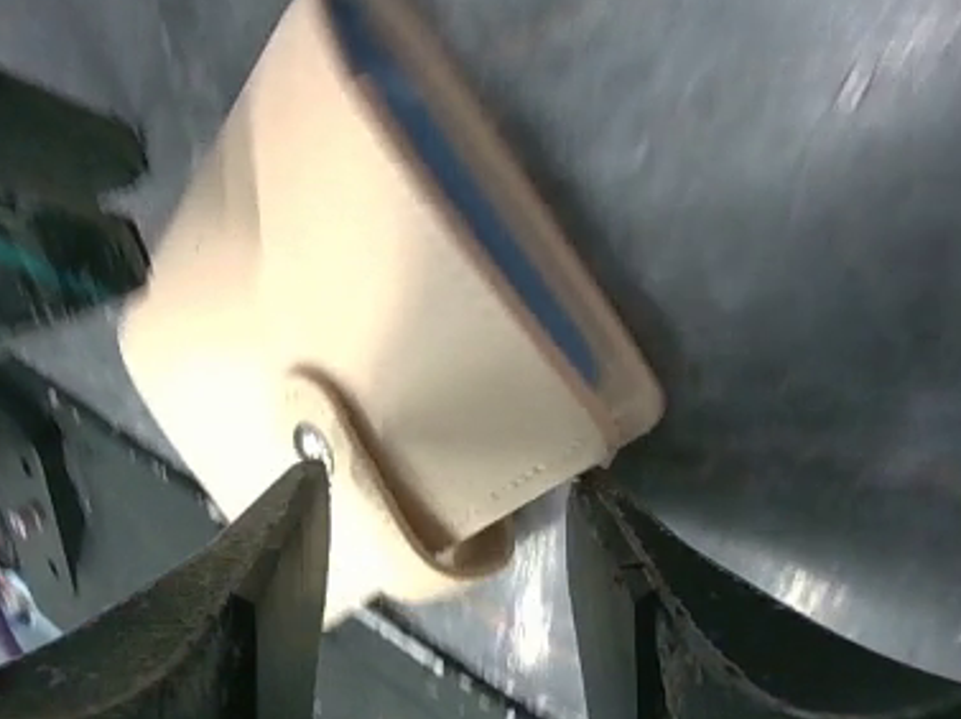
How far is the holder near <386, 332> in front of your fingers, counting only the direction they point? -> 0.014 meters.
